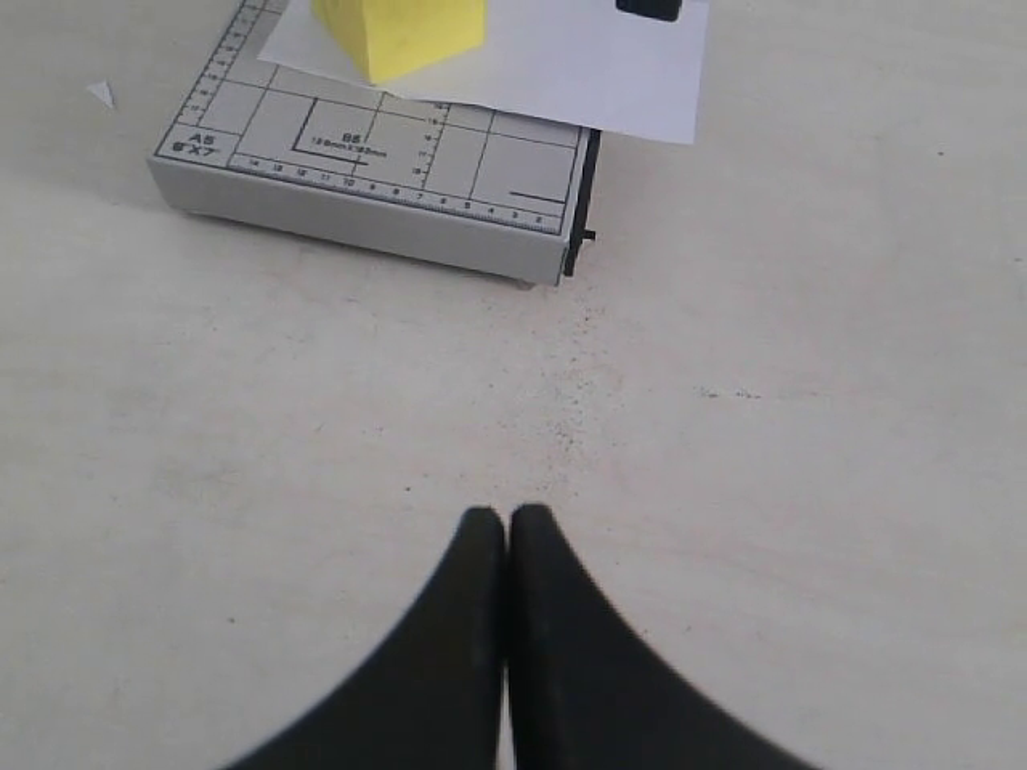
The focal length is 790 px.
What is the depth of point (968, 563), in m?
0.303
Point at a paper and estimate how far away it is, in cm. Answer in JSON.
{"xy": [580, 64], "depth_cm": 37.6}
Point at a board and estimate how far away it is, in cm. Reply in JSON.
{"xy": [369, 177], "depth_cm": 33.3}
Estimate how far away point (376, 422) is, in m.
0.316
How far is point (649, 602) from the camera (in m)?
0.286
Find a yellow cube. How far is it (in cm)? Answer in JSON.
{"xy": [400, 31], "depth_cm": 34.6}
